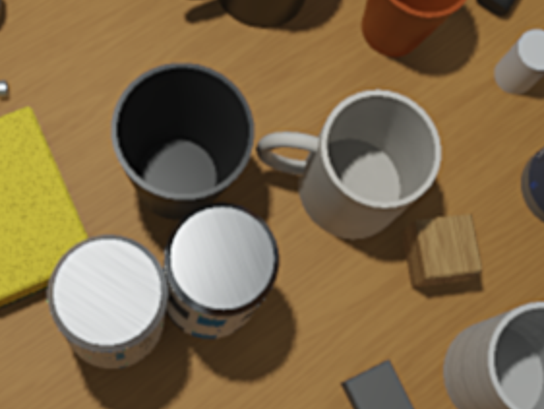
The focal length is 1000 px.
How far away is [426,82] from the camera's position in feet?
2.433

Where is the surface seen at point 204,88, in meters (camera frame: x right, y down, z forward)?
(-0.042, -0.073, 0.624)

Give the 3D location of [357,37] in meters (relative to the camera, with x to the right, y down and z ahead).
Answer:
(0.064, -0.124, 0.743)

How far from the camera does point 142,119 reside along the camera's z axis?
0.644 metres

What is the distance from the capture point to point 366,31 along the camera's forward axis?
0.729 metres

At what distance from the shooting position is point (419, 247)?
672mm

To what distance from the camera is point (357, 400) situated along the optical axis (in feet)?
2.168

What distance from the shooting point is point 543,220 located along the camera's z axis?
2.372 feet

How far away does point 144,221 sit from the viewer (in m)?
0.691

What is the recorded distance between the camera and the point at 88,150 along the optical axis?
69.8cm

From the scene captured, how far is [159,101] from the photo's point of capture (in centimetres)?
63.9
